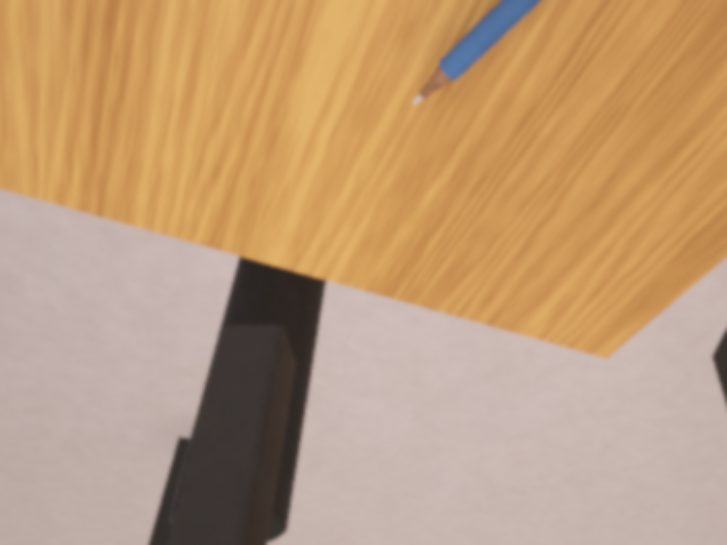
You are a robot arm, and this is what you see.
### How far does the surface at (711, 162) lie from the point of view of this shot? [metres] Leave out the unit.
0.259

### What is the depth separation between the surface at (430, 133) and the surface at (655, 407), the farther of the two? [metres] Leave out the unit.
1.931

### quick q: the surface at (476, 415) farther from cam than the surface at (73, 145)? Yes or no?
yes

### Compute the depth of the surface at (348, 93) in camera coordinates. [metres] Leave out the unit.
0.254

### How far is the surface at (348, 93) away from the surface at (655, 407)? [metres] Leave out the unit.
2.239

